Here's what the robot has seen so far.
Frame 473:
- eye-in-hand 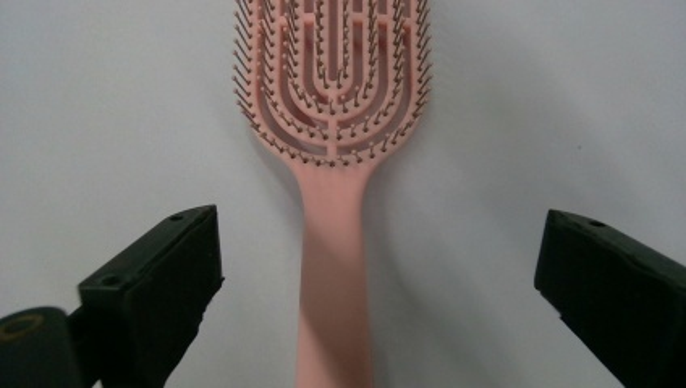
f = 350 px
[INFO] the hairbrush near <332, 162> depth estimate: 4.9 inches
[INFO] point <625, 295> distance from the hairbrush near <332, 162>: 3.4 inches
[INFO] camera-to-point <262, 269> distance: 5.7 inches
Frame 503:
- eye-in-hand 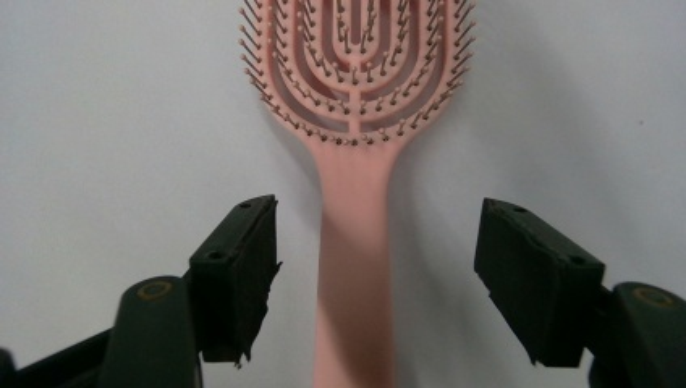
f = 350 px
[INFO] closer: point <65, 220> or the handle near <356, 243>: the handle near <356, 243>
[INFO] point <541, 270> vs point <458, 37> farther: point <458, 37>
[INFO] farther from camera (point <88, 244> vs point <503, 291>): point <88, 244>
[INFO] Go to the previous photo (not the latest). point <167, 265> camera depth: 2.6 inches
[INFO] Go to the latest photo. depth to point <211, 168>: 5.3 inches
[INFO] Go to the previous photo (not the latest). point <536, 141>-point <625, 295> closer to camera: point <625, 295>
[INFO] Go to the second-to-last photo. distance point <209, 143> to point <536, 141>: 5.3 inches
